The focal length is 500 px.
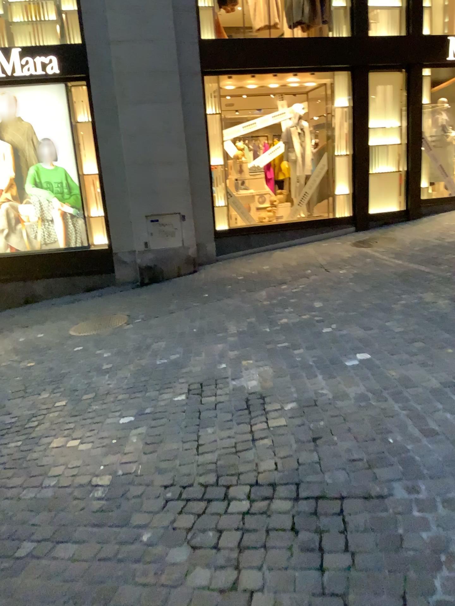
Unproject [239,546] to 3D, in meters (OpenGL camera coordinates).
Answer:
(0.05, -0.96, -1.92)

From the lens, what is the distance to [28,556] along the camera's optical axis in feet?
6.74

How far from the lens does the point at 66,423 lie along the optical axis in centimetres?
335

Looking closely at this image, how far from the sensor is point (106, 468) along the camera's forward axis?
267 centimetres

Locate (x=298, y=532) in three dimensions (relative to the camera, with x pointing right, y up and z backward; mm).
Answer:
(279, -914, -1943)

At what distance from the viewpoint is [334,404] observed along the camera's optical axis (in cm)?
296

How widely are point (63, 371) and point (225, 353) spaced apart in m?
1.49

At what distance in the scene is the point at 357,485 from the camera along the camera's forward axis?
2.17 m

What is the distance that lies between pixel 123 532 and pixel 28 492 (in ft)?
2.41

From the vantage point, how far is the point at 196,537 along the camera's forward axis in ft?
6.60

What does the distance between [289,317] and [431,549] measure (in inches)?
128

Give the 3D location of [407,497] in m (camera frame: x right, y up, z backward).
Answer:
(0.74, -0.82, -2.04)

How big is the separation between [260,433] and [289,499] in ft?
2.07

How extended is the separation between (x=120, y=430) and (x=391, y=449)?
5.25 feet

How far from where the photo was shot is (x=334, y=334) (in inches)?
167

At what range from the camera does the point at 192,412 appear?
3195 mm

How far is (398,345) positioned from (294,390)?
0.96 m

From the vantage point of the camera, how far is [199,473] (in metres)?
2.48
